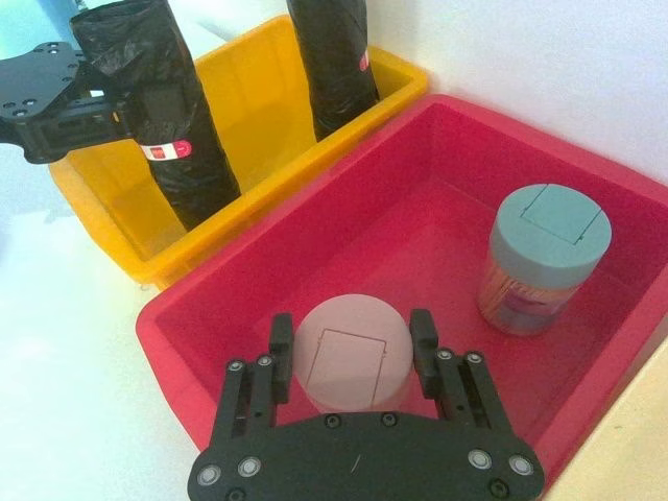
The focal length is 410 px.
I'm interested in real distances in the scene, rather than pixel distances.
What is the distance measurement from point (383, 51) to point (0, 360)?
14.37 inches

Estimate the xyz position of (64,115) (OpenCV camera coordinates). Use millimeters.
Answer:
(-131, -65, 196)

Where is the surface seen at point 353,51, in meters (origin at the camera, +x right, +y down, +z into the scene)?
(0.011, -0.124, 0.255)

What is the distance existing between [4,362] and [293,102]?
12.42 inches

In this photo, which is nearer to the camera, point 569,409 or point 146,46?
point 569,409

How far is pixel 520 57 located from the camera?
236 mm

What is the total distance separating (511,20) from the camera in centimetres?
22.7

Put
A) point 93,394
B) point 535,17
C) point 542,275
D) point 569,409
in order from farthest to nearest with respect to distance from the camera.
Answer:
point 93,394 → point 535,17 → point 542,275 → point 569,409

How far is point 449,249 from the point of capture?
28.2 cm

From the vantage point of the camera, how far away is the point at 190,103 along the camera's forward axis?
0.729 ft

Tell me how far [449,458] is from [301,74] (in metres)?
0.369

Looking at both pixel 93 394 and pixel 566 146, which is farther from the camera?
pixel 93 394

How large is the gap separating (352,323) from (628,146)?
0.596 feet

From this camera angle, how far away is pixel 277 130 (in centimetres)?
38.5

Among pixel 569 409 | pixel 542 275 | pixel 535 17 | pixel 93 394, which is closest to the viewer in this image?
pixel 569 409

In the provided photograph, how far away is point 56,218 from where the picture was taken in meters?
0.354

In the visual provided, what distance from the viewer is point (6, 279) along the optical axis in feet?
1.085

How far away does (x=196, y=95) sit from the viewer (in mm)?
224

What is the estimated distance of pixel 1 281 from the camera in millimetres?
331

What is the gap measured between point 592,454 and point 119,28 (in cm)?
30.7

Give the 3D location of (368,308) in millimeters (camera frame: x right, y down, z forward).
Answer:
(13, 24, 167)

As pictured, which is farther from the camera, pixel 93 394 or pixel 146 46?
pixel 93 394

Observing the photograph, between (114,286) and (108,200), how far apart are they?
7.5cm
